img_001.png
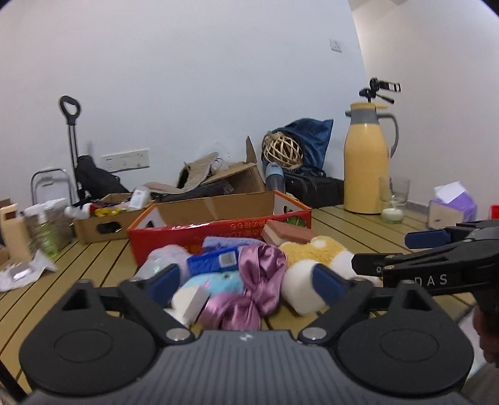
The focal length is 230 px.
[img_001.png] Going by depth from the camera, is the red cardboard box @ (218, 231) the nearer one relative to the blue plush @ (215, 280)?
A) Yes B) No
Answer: B
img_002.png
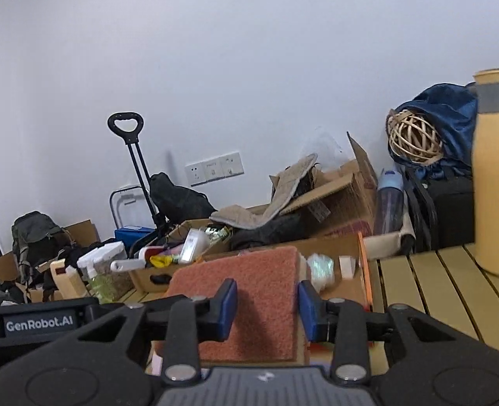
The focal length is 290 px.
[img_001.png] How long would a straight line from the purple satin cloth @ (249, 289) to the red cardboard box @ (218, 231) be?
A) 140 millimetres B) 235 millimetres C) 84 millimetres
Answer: A
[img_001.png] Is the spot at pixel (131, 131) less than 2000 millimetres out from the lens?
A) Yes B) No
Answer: A
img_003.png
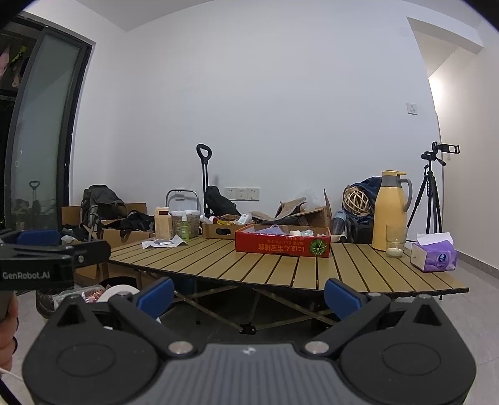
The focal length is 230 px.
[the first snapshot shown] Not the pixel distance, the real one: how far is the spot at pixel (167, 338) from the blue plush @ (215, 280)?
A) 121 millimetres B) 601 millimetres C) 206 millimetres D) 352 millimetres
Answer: C
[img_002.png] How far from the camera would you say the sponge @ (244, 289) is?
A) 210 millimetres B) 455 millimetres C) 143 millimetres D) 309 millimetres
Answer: C
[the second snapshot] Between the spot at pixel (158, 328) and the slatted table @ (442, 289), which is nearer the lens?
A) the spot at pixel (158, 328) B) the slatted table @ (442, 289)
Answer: A
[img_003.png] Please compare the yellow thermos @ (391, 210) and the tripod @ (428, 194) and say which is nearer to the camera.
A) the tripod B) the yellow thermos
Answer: B
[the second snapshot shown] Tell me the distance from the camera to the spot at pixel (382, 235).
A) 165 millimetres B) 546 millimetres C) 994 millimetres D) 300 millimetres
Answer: B
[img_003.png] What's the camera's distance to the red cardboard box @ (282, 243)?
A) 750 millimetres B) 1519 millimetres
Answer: A
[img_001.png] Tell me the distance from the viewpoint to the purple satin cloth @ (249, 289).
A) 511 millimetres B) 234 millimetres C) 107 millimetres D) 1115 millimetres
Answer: B
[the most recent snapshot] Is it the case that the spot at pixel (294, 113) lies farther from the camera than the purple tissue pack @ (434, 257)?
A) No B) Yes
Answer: B
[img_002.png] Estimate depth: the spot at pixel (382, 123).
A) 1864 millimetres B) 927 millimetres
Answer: B
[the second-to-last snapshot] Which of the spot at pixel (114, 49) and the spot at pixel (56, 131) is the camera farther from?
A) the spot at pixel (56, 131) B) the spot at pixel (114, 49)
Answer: A
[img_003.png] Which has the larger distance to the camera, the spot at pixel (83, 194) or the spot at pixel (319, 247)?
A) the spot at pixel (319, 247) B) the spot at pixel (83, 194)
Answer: B
